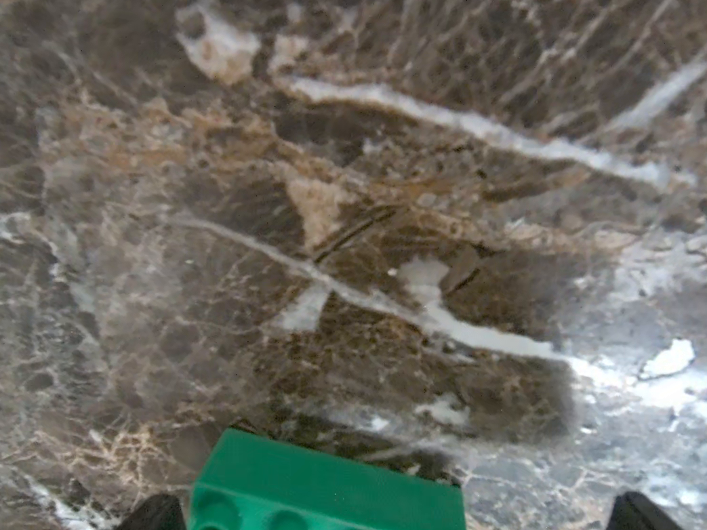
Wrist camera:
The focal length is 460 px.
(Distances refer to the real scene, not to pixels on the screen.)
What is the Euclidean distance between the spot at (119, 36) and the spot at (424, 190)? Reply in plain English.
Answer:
Measured in 3D, the distance from the spot at (119, 36) to the spot at (424, 190) is 0.069 meters.
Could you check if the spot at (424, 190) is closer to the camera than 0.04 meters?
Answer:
No.
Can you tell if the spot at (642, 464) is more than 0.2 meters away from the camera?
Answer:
No.
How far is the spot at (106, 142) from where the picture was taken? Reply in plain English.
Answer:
The estimated depth of the spot at (106, 142) from the camera is 0.104 meters.
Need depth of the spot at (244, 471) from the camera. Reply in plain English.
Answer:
Seen from the camera, the spot at (244, 471) lies at a depth of 0.107 meters.
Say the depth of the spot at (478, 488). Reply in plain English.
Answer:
The spot at (478, 488) sits 0.116 meters from the camera.
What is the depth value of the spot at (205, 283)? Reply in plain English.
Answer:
The depth of the spot at (205, 283) is 0.110 meters.
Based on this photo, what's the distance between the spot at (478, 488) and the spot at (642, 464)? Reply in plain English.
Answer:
From the spot at (478, 488) to the spot at (642, 464) it is 0.042 meters.
